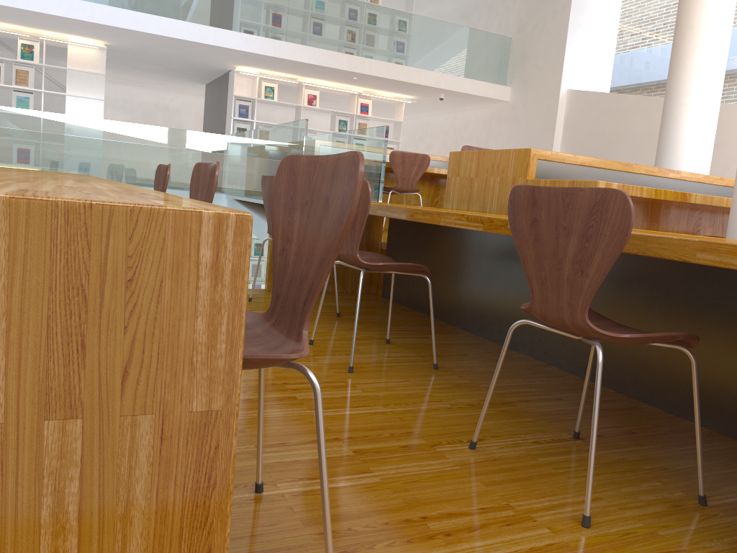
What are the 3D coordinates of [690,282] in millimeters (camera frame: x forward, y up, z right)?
(2115, -20, 1067)

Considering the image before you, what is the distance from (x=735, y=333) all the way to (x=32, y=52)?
8832 millimetres

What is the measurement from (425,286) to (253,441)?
2.17 meters

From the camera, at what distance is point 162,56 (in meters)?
9.07

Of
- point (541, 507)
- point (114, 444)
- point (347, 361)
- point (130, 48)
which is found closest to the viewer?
point (114, 444)

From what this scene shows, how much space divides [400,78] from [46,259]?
9.22 meters

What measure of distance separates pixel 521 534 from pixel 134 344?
3.39 feet

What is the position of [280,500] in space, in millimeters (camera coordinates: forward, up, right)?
(1300, -456, -180)

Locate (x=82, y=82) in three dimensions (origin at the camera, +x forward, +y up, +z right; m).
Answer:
(8.51, 2.59, -3.82)

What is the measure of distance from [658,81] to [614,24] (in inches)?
48.1

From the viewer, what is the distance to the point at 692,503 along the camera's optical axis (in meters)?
1.47

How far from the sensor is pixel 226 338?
48 centimetres

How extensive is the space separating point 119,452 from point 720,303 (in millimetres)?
2022

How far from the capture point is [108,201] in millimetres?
436

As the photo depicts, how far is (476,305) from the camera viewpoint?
3.19 meters

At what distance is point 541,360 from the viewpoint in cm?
275

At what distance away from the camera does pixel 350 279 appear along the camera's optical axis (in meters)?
4.17

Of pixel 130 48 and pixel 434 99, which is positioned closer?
pixel 130 48

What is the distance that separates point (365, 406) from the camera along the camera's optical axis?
194 cm

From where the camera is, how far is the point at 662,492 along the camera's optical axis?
1.52 m

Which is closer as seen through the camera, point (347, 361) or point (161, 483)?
point (161, 483)

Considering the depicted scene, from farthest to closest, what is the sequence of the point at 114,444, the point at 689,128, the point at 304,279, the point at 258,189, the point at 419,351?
the point at 689,128 > the point at 258,189 > the point at 419,351 > the point at 304,279 > the point at 114,444
